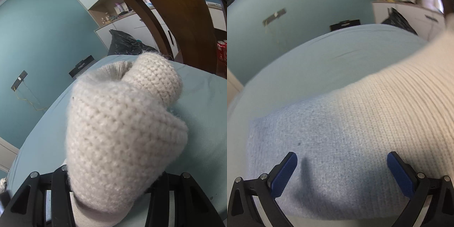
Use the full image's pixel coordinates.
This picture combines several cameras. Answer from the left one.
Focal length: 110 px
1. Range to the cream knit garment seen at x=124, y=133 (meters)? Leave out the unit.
0.050
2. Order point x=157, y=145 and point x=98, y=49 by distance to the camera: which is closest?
point x=157, y=145
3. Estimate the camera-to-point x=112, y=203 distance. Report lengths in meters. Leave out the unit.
0.056
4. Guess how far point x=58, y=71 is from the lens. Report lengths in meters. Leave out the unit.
1.469
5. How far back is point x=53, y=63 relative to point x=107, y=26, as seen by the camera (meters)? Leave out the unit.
0.239
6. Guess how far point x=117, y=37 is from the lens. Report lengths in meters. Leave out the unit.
0.974
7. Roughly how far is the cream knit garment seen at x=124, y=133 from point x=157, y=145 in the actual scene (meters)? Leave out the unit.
0.020
